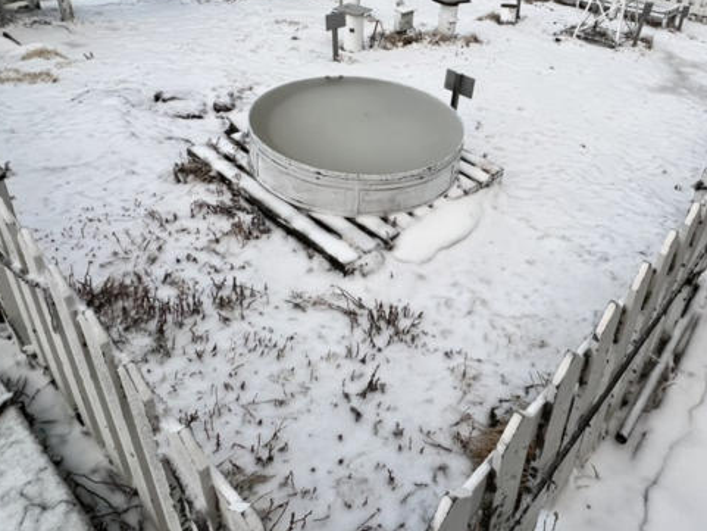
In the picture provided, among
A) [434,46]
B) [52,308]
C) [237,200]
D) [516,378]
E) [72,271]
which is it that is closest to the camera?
[52,308]

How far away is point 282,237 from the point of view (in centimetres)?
447

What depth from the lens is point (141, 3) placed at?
33.5 ft

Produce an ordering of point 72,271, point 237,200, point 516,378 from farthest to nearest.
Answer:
point 237,200, point 72,271, point 516,378

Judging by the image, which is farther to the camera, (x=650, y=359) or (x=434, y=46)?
(x=434, y=46)

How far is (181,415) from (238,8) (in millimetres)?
9000

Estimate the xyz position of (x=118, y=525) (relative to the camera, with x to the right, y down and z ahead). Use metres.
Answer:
(-0.89, 1.00, 2.49)

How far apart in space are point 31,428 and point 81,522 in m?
0.64

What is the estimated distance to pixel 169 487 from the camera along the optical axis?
6.15ft

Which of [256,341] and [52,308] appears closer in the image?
[52,308]

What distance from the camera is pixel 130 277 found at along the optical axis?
161 inches

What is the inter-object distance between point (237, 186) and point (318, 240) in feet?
3.54

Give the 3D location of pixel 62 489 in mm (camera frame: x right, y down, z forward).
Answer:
(-1114, 848, 2501)

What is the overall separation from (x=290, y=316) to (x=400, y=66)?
205 inches

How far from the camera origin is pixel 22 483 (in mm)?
2534

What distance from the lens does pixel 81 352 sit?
2165 millimetres

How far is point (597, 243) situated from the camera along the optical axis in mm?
4432

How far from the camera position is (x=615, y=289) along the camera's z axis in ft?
13.1

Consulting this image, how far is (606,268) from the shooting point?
165 inches

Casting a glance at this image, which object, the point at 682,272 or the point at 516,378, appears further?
the point at 516,378

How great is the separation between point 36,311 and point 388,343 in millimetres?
1898

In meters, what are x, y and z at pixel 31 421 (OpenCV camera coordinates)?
(-1.43, 0.67, 2.87)

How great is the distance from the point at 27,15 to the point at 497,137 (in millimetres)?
7989
